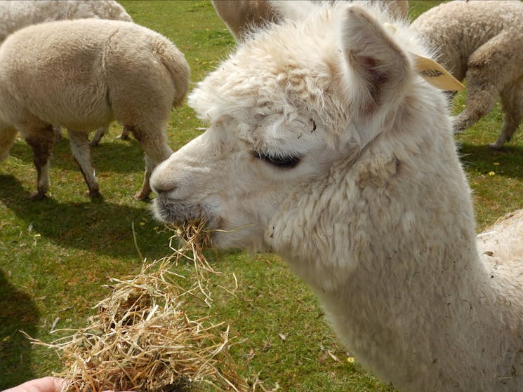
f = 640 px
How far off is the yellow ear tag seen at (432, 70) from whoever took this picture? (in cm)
62.0 cm
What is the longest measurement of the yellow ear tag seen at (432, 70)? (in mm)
95 mm
